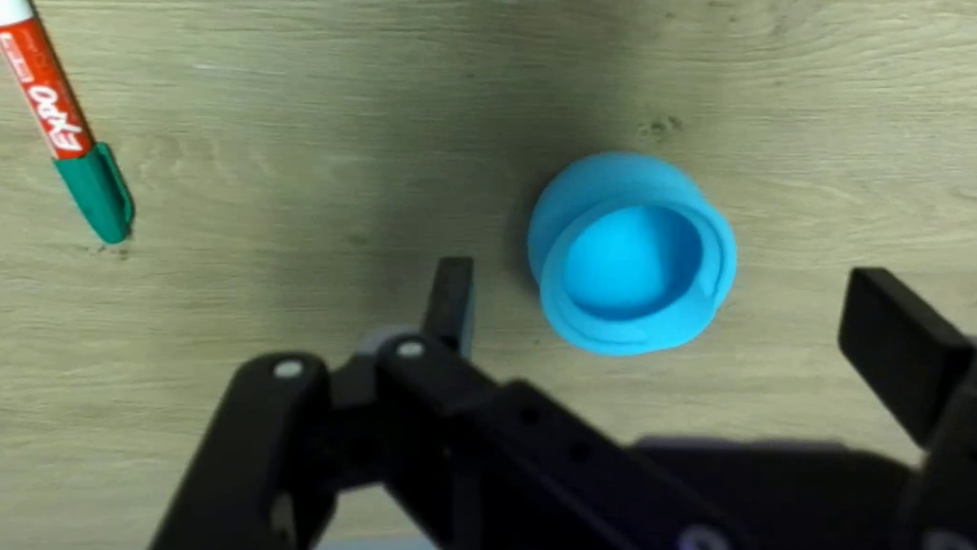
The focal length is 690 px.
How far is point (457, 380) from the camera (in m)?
0.107
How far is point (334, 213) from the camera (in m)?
0.376
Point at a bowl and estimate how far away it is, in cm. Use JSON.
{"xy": [628, 331], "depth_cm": 36.7}
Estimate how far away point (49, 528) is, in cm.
45.8
